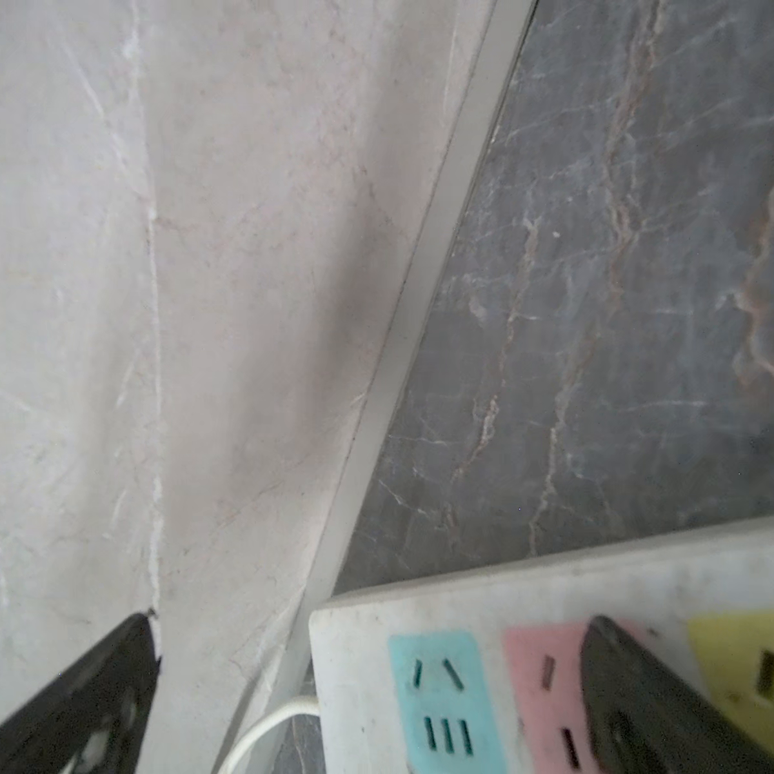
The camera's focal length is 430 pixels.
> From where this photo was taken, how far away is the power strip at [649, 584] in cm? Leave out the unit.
9.2
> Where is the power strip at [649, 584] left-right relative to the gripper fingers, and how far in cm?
right: 5.8
